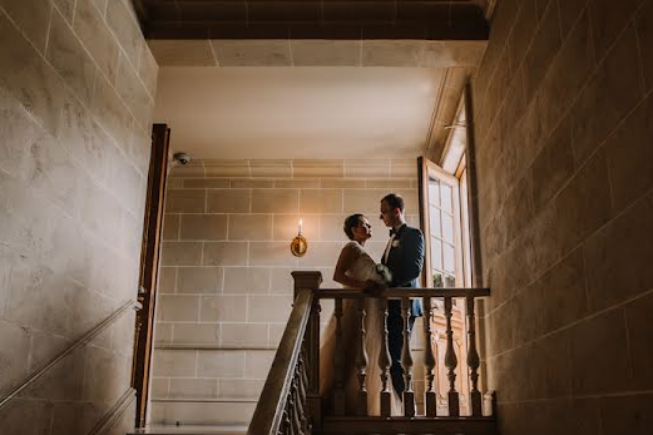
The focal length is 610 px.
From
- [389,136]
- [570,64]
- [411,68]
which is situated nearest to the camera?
[570,64]

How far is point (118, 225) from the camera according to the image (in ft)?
12.6

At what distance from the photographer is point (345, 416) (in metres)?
3.51

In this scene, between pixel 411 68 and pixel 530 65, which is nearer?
pixel 530 65

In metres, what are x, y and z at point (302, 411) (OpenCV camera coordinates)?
(-0.12, 1.02, 3.19)

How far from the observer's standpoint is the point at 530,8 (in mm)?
3099

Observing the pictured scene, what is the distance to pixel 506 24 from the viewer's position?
3629 mm

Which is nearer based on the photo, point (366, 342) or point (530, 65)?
point (530, 65)

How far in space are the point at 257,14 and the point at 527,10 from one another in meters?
2.00

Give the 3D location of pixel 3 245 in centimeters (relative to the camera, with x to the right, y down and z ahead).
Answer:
(-129, 12, 267)

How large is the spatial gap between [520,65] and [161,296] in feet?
15.1

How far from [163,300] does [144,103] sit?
2800mm

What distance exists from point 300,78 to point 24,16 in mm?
2589

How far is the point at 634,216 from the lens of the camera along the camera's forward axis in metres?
1.80

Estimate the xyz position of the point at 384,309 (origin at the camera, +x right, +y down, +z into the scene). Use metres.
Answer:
(0.37, 0.58, 3.81)

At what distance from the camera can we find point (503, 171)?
353 cm

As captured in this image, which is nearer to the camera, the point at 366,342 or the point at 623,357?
the point at 623,357

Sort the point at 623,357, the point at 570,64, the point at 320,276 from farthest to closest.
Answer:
the point at 320,276 → the point at 570,64 → the point at 623,357

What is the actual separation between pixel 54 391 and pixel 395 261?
2.07 m

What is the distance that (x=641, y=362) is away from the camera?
1.73 m

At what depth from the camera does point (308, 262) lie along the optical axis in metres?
6.53

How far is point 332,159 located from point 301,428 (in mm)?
4032

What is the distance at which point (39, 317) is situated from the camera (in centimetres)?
292
